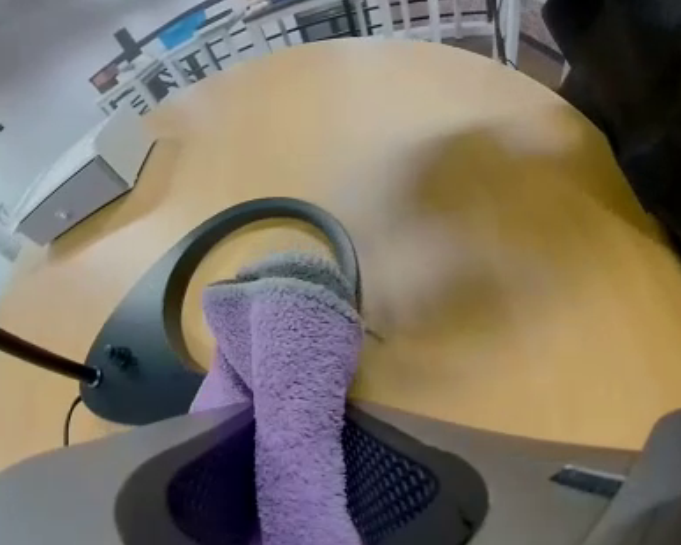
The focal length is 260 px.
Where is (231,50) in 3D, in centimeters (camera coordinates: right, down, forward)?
(-71.1, -157.7, 142.0)

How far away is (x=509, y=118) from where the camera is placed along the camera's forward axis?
0.189 m

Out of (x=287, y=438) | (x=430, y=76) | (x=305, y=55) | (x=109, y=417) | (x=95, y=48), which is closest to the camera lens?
(x=287, y=438)

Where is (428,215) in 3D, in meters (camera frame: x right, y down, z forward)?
(0.055, -0.035, 0.161)

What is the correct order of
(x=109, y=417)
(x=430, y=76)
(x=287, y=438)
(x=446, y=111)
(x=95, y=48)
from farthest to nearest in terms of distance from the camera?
(x=95, y=48) > (x=430, y=76) > (x=446, y=111) > (x=109, y=417) > (x=287, y=438)

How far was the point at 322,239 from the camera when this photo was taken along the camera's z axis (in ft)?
0.555

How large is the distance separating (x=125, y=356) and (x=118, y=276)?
123mm

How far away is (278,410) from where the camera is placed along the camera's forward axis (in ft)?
0.243

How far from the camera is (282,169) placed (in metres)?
0.219

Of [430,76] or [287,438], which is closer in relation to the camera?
[287,438]

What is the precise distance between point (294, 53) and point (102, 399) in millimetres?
572

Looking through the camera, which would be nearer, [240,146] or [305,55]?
[240,146]

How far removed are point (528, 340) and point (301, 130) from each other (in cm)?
25.2

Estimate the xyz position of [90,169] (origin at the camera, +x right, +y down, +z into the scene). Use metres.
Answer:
(-0.302, -0.128, 0.227)

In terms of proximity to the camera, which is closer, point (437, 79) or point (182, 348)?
point (182, 348)

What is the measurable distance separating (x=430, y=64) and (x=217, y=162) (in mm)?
277

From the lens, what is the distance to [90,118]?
2.538 meters

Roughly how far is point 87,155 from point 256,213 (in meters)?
0.262

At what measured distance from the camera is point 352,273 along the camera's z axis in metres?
0.145

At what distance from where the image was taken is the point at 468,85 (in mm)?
226

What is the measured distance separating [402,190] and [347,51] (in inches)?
13.08

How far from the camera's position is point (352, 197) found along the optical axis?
18.4 centimetres

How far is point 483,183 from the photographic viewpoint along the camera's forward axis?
16.2 cm
